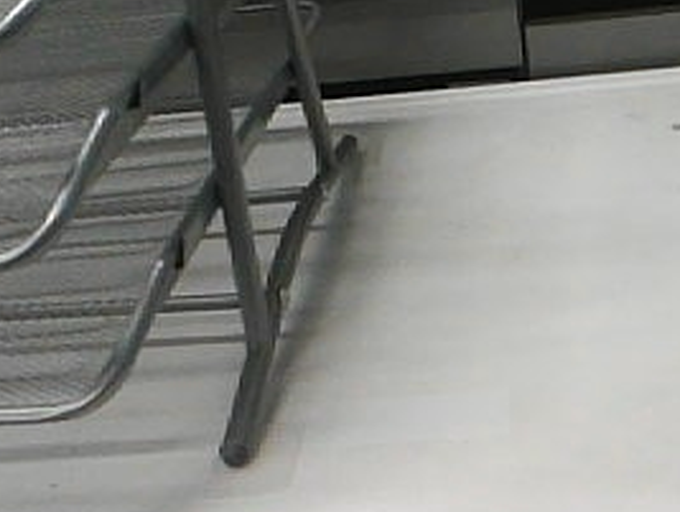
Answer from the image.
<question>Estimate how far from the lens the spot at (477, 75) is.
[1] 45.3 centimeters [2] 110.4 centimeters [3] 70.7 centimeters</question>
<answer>[3]</answer>
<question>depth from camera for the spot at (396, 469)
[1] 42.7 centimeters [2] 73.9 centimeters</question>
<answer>[1]</answer>
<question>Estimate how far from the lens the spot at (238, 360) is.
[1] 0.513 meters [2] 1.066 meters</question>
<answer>[1]</answer>
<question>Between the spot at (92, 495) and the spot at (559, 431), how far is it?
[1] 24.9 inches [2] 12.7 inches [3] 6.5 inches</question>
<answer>[3]</answer>
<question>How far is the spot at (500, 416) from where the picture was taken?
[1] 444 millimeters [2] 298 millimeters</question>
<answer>[1]</answer>
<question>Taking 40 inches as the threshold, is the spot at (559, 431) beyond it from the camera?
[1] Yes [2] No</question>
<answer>[2]</answer>
